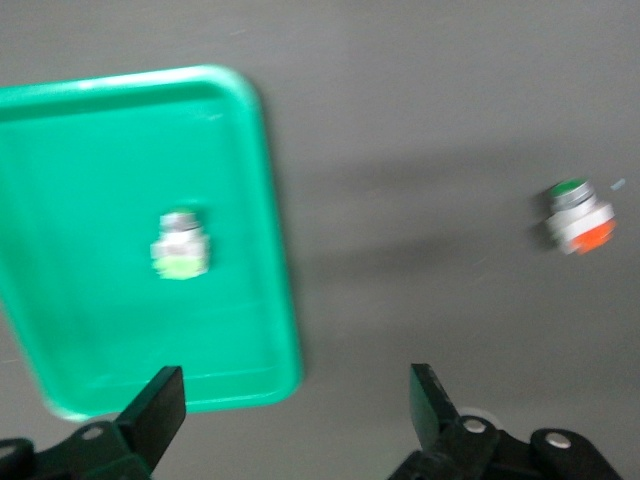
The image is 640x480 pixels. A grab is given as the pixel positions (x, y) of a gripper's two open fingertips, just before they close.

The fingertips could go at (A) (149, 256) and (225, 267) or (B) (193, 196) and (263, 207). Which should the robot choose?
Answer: A

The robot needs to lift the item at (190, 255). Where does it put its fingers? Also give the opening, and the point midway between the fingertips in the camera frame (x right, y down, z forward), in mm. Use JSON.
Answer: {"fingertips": [[154, 236], [218, 240]], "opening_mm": 60, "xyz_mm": [-129, -5, 365]}

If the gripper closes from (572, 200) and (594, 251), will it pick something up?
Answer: No

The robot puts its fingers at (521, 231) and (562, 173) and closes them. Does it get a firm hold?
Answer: No

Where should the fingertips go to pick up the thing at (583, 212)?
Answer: [[541, 225], [604, 199]]

